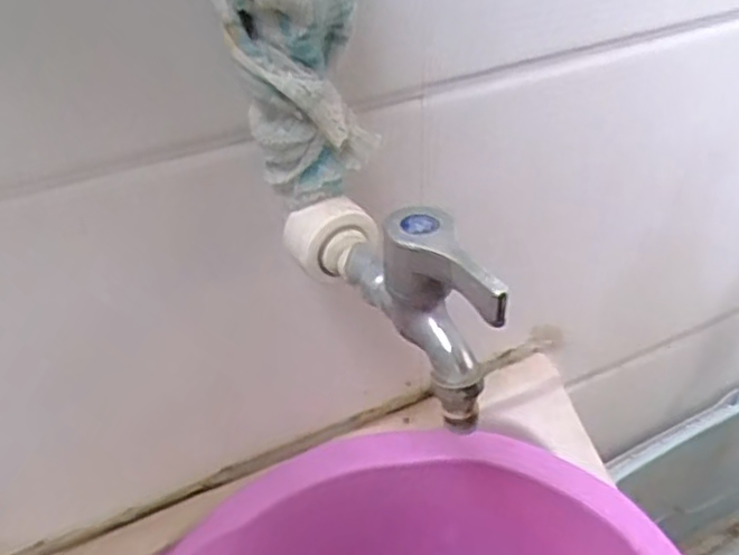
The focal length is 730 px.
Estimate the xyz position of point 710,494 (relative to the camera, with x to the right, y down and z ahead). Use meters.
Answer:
(0.371, 0.236, 0.797)

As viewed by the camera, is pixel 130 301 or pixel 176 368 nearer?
pixel 130 301

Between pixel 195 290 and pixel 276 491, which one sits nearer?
pixel 195 290

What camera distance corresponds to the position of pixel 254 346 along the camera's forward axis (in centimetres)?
45.7

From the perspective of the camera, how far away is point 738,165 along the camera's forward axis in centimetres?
63.8

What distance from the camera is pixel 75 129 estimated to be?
336 millimetres

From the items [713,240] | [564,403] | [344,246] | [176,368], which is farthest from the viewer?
[713,240]

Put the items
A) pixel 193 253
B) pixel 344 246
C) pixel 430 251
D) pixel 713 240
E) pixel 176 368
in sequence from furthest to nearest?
1. pixel 713 240
2. pixel 176 368
3. pixel 193 253
4. pixel 344 246
5. pixel 430 251

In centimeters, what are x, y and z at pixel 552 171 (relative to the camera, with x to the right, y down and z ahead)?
(13.6, -7.9, 54.3)

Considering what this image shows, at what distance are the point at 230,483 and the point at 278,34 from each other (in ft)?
0.978

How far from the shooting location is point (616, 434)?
0.821 meters

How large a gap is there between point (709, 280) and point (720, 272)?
0.013 meters

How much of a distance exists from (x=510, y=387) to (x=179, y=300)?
256 mm

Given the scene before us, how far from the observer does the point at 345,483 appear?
0.487 meters

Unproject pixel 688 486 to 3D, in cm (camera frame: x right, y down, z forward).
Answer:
(33.1, 21.7, 76.0)

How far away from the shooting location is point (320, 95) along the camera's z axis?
32.0cm

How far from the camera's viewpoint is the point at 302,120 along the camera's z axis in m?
0.324

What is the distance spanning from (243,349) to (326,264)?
0.128 meters

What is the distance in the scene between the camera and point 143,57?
32.2cm

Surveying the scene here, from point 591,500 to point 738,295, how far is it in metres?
0.368

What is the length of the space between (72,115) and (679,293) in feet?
1.870

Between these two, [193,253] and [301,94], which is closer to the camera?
[301,94]

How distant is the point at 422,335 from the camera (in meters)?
0.304
